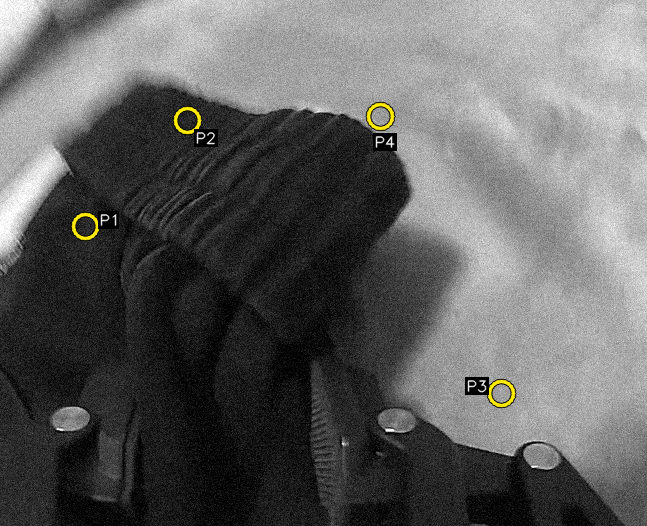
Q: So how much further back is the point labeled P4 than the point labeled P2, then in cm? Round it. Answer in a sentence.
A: It's 6cm farther away.
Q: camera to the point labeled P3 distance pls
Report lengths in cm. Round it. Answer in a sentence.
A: Its depth is about 12cm.
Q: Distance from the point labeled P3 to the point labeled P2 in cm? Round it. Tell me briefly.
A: About 11cm apart.
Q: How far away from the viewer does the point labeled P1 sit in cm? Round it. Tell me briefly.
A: Somewhere near 13cm.
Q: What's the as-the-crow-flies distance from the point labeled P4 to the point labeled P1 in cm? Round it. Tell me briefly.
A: Looks like 13cm.
